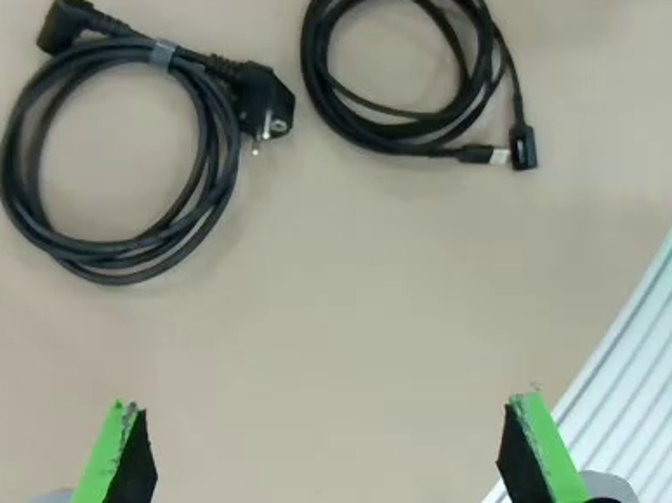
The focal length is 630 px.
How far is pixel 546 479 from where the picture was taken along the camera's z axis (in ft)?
0.34

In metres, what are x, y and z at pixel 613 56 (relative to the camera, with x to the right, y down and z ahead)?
(0.221, -0.155, 0.451)

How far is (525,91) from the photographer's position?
432 mm

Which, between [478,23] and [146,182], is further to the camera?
[478,23]

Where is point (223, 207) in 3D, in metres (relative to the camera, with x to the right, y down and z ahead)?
(-0.066, -0.026, 0.365)

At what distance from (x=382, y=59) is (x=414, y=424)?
0.802 feet

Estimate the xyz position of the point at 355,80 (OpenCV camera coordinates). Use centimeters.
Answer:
(1.3, -11.3, 40.6)

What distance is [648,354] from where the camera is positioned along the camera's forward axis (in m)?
0.61

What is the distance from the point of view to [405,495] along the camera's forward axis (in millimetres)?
401

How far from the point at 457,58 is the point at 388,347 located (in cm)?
20.4

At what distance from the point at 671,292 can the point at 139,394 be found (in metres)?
0.55

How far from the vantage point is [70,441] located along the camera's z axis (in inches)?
14.13

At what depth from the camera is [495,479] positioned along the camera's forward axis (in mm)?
415

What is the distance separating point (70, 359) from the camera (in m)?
0.36

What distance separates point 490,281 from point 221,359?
18.6cm

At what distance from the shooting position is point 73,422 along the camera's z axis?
360 mm

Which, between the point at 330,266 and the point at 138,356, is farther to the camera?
the point at 330,266

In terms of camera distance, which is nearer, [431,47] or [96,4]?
[96,4]

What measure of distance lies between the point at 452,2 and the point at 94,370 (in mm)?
347

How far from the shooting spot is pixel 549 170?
433 millimetres

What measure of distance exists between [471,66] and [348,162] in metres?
0.12
